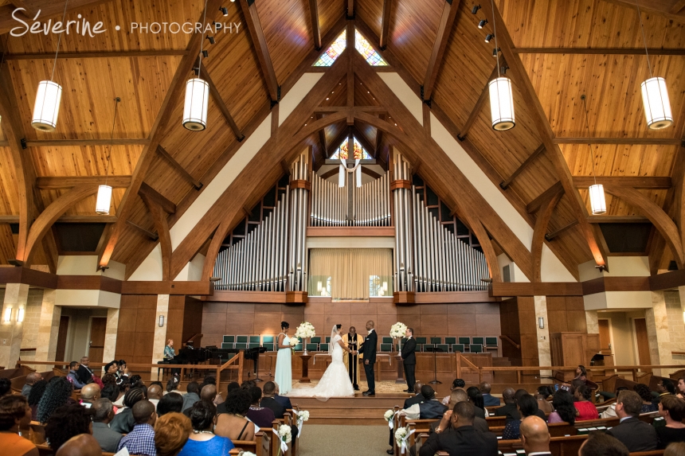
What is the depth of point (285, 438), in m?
4.441
